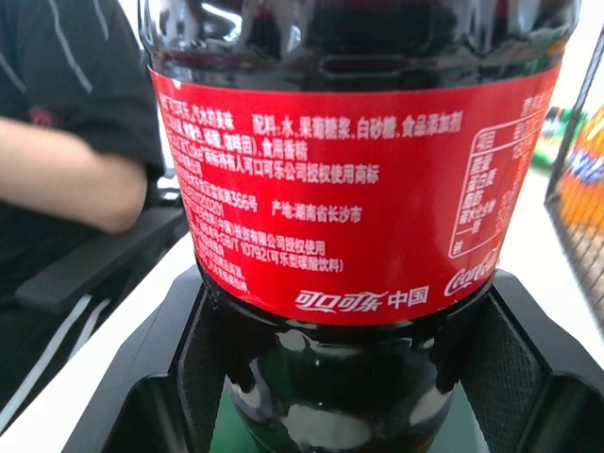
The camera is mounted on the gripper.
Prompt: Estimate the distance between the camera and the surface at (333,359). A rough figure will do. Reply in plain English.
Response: The camera sees the surface at (333,359) at a depth of 59mm.

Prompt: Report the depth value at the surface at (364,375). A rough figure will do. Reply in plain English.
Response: Along the camera's viewing axis, the surface at (364,375) is 61mm out.

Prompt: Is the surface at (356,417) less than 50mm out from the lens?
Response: no

